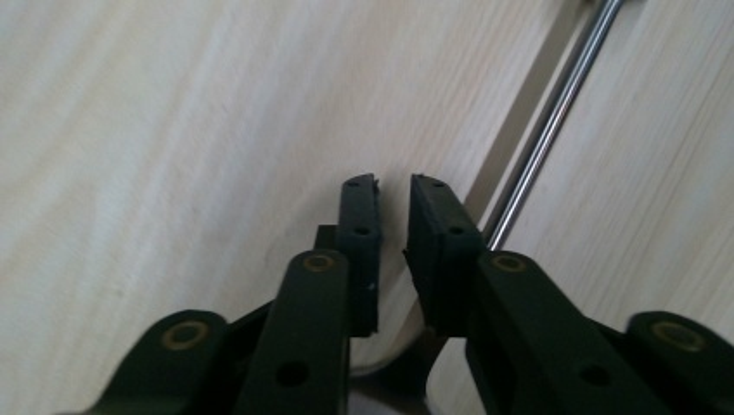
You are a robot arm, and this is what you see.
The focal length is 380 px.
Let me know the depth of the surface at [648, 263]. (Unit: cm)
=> 11.9
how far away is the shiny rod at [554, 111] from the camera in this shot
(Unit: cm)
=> 11.8
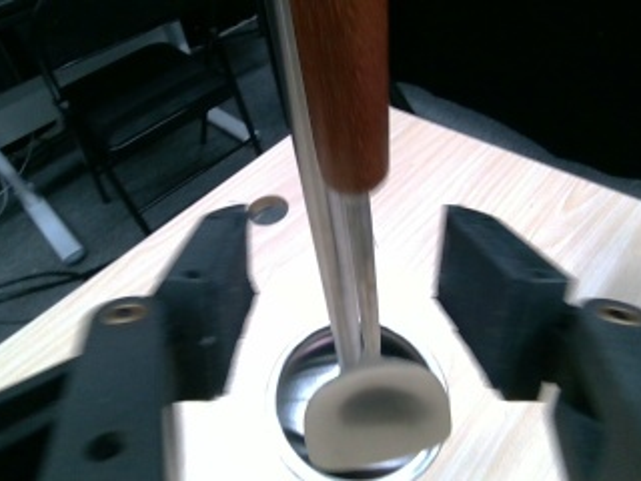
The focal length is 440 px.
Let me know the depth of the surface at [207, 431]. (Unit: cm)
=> 34.9
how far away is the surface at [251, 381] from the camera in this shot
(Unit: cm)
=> 37.5
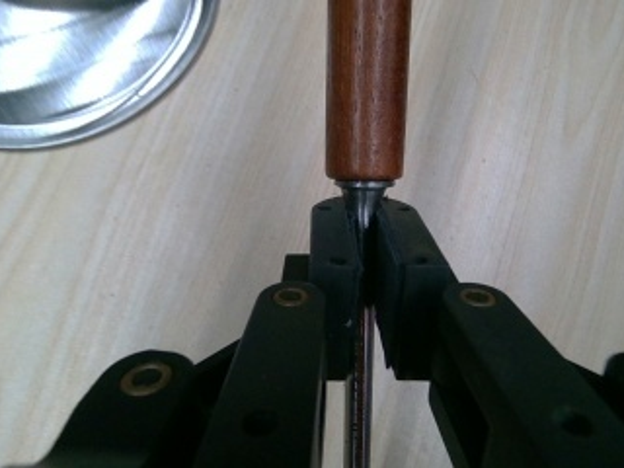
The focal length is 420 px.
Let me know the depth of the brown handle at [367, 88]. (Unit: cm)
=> 8.9
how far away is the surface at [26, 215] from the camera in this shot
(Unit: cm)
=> 16.2
